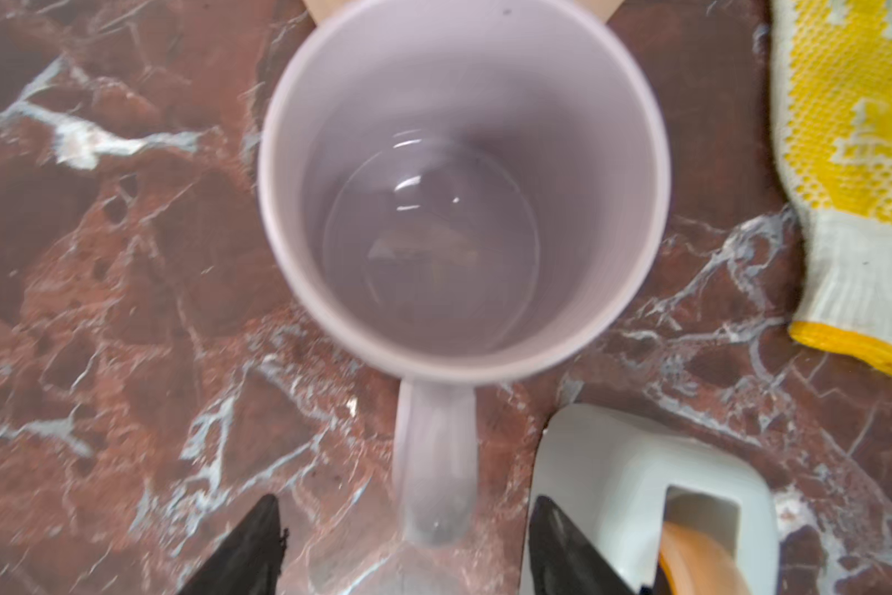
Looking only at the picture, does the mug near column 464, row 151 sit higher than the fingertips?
Yes.
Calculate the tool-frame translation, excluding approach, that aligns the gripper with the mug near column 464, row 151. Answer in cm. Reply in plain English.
Go 2.7 cm to the right and 6.8 cm up.
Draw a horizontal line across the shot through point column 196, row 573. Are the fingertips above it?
Yes.
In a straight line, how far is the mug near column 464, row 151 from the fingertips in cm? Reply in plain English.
It measures 13.9 cm.
